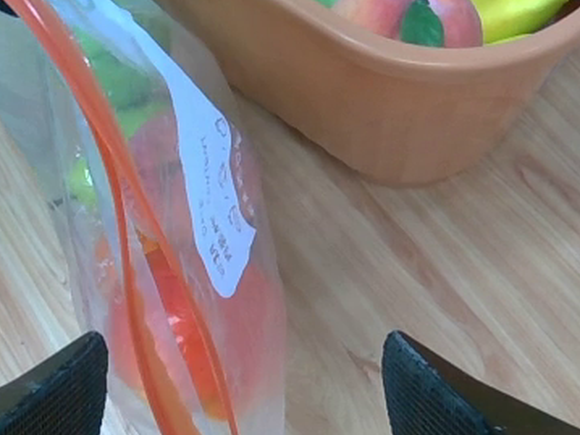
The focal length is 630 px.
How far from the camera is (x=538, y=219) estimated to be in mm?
389

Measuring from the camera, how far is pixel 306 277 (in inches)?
15.12

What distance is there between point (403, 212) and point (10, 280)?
25.5cm

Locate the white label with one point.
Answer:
(222, 199)

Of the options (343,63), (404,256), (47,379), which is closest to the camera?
(47,379)

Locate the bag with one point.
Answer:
[210,337]

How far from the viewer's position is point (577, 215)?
0.39 m

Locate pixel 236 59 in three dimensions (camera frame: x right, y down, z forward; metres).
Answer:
(-0.030, -0.088, 0.358)

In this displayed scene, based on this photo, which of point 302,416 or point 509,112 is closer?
point 509,112

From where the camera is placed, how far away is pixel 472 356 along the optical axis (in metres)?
0.36

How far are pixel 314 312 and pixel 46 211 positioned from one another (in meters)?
0.19

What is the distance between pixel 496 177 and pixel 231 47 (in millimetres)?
182

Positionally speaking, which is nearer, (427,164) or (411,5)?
(411,5)

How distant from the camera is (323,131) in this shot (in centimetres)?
35.5

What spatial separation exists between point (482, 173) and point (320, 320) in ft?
0.45

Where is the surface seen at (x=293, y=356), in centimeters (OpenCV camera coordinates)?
(0.2, 8.2, 36.7)

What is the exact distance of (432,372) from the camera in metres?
0.11

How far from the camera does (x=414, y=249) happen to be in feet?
1.27

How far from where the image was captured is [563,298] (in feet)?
1.22
